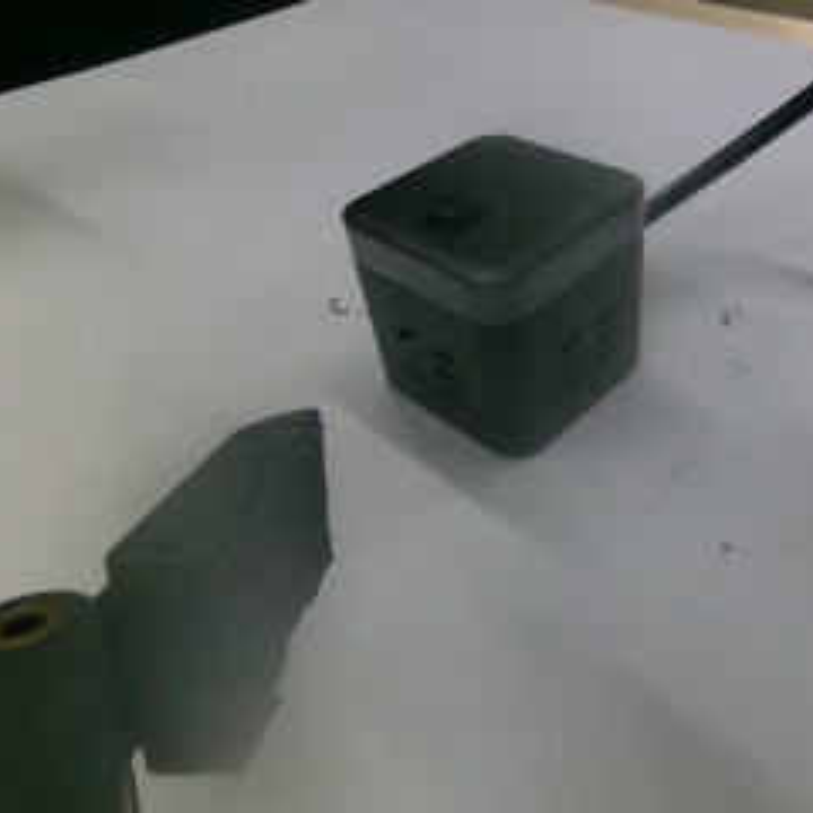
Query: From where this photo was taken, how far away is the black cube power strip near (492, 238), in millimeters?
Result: 167 mm
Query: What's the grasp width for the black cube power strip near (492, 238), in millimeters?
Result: 71 mm
